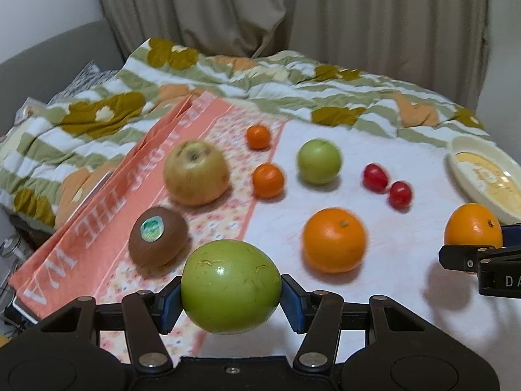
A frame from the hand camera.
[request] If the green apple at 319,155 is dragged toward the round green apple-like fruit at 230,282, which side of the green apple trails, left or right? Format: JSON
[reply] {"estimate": "right"}
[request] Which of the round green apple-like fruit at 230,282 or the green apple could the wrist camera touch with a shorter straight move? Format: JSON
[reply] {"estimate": "the round green apple-like fruit"}
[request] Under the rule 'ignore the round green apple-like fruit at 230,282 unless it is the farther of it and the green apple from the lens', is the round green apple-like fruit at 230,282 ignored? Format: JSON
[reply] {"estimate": "yes"}
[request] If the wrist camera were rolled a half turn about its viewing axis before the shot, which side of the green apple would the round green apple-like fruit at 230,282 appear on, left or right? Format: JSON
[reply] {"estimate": "right"}
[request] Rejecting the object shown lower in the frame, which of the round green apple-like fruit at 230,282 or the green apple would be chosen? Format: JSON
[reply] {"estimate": "the green apple"}
